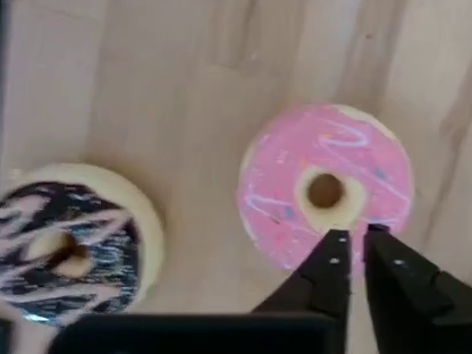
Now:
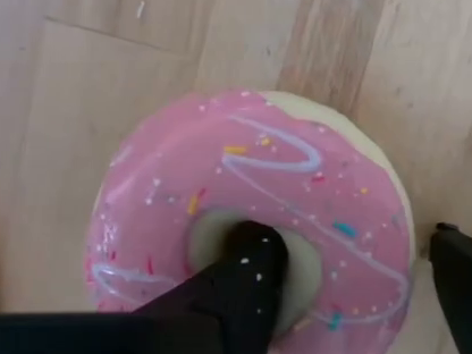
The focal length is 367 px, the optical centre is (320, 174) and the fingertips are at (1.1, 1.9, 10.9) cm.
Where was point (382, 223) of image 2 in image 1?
[398, 171]
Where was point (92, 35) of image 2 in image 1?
[226, 68]
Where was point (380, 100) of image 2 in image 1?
[394, 105]
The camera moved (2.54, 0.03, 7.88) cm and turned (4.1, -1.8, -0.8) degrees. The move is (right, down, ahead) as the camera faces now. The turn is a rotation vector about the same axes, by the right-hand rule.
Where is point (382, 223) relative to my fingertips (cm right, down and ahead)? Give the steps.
In image 1: (398, 171)
Lens distortion: small
Corrected for the turn = (398, 171) rotated by (-4.1, 1.8, 0.8) degrees = (410, 199)
Shift in x = 410 − 382 = 28 px
Pixels from centre = 410 − 320 = 90 px
Depth = (focal length × move right − pixels from centre × move ahead) ÷ shift = (367 × 2.54 − 90 × 7.88) ÷ 28 = (932.18 − 709.2) ÷ 28 = 222.98 ÷ 28 = 8.0 cm
Right of the camera = (x − centre x) × depth ÷ focal length = (382 − 320) × 8.0 ÷ 367 = 1.4 cm
Down from the camera = (y − centre y) × depth ÷ focal length = (223 − 174) × 8.0 ÷ 367 = 1.1 cm
Offset = (right, down, depth) − fingertips = (1.4, 1.1, 8.0) − (1.1, 1.9, 10.9) = (0.3, -0.8, -2.9) cm
Between the fingers? maybe
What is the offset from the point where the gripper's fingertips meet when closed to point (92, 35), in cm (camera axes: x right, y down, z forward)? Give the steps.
In image 1: (226, 68)
Lens distortion: small
Corrected for the turn = (226, 68) rotated by (-4.1, 1.8, 0.8) degrees = (241, 95)
Shift in x = 241 − 92 = 149 px
Pixels from centre = 241 − 320 = -79 px
Depth = (focal length × move right − pixels from centre × move ahead) ÷ shift = (367 × 2.54 − (-79) × 7.88) ÷ 149 = (932.18 − (-622.52)) ÷ 149 = 1554.7 ÷ 149 = 10.4 cm
Right of the camera = (x − centre x) × depth ÷ focal length = (92 − 320) × 10.4 ÷ 367 = -6.5 cm
Down from the camera = (y − centre y) × depth ÷ focal length = (35 − 174) × 10.4 ÷ 367 = -3.9 cm
Offset = (right, down, depth) − fingertips = (-6.5, -3.9, 10.4) − (1.1, 1.9, 10.9) = (-7.6, -5.8, -0.5) cm
Between the fingers? no
